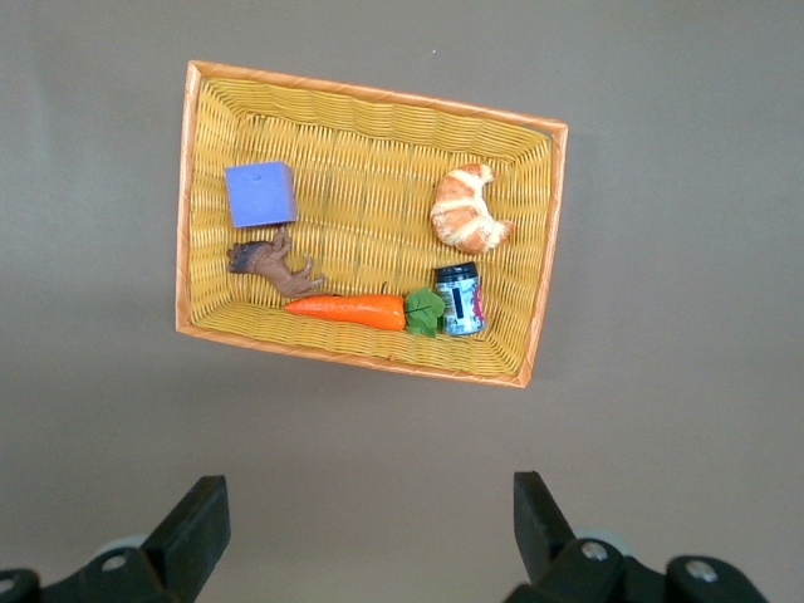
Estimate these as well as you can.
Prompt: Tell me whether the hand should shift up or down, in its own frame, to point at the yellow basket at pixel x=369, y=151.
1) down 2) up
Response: 2) up

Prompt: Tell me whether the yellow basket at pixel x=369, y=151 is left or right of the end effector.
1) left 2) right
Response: 1) left

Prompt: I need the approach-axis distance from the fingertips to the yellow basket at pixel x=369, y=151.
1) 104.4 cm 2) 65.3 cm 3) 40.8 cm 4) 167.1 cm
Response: 3) 40.8 cm

